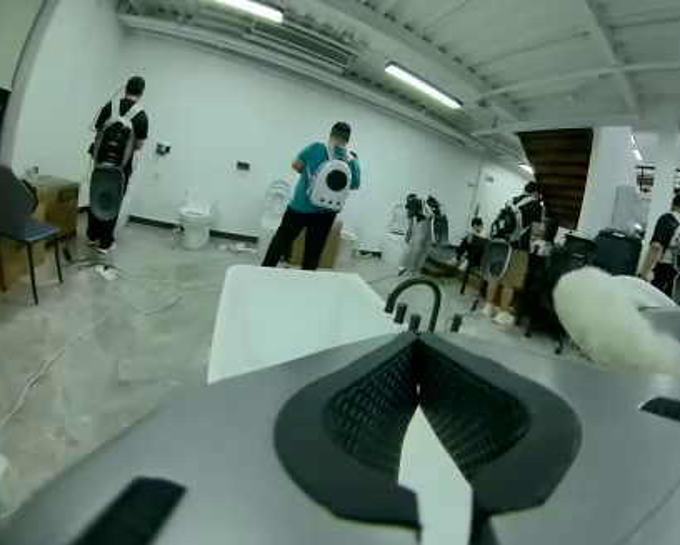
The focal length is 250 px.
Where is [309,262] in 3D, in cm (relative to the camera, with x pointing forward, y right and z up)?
(246.0, -29.1, 9.0)

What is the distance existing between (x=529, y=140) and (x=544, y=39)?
2.26 m

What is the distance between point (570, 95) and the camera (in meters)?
1.63

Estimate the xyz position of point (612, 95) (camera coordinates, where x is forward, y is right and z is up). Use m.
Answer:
(1.218, 2.853, 1.795)

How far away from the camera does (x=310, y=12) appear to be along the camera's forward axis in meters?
1.85

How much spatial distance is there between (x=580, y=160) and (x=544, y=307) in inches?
102.71

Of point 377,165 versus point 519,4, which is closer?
point 519,4

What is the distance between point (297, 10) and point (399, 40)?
1222mm

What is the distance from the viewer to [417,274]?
3.68m

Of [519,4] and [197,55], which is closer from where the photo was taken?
[519,4]

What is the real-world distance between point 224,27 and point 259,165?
70.49 inches

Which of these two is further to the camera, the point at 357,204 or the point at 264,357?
the point at 357,204

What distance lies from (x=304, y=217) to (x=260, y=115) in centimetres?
186.2

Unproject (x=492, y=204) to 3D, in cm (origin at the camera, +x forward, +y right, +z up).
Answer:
(466.9, 329.6, 141.2)

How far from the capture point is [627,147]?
2047 millimetres

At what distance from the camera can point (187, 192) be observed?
2977 mm

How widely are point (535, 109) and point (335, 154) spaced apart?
9.763ft

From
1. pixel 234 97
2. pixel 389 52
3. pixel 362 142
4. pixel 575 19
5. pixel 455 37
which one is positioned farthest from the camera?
pixel 362 142

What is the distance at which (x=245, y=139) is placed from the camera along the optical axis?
307.6 centimetres

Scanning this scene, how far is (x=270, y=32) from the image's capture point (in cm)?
206.4

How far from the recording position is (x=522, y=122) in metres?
2.50

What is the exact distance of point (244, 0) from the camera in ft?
4.79

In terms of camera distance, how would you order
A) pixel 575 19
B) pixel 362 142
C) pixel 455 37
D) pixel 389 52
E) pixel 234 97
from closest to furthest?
1. pixel 575 19
2. pixel 455 37
3. pixel 389 52
4. pixel 234 97
5. pixel 362 142
